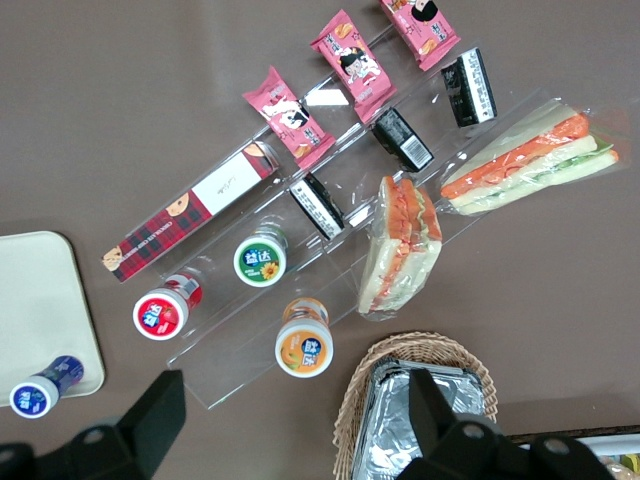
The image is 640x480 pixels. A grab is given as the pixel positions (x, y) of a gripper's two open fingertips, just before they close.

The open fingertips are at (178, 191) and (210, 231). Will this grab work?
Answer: Yes

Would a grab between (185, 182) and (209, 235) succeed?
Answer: Yes

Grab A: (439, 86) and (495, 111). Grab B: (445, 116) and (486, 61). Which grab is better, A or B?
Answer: B

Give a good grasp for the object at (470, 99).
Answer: [[443, 106], [494, 87]]

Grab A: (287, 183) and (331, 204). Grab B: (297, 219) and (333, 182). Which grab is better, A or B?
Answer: B

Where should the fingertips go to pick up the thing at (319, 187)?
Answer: [[305, 224], [333, 186]]

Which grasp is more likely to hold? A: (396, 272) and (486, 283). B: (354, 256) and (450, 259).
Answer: B

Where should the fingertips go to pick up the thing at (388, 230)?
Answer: [[362, 259], [440, 269]]

